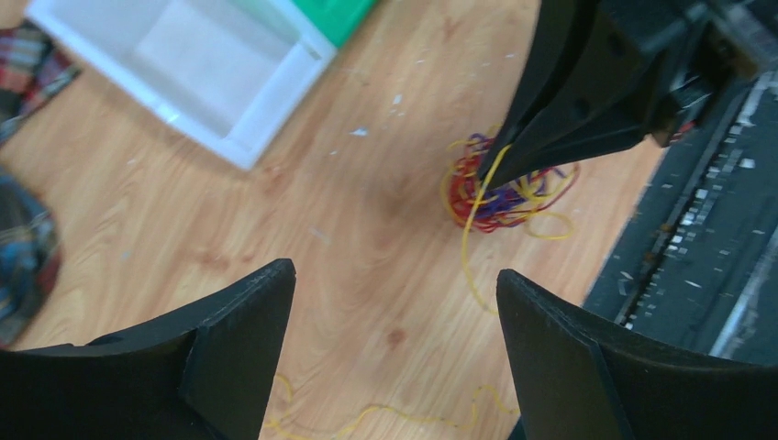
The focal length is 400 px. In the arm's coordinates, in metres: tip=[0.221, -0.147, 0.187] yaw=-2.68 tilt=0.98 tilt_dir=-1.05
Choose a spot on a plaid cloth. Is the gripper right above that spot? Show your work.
Plaid cloth: pixel (38, 71)
Spot straight below the gripper: (414, 269)
Error right in the image ~ -0.341 m
Error up in the image ~ 0.172 m
Image right, in the arm's axes = (cos(yaw), sin(yaw)) = (cos(-2.68), sin(-2.68)) = (-0.895, -0.445)
Image up, in the arm's axes = (-sin(yaw), cos(yaw)) = (0.445, -0.895)
Move = error right * image right + error up * image up = -0.341 * (-0.895, -0.445) + 0.172 * (0.445, -0.895) = (0.382, -0.002) m
Target = tip + move = (0.221, -0.147) + (0.382, -0.002) = (0.603, -0.149) m
Length of the move = sqrt(0.382**2 + (-0.002)**2) = 0.382 m
Lined up (within 0.02 m)? 0.382 >= 0.02, so no
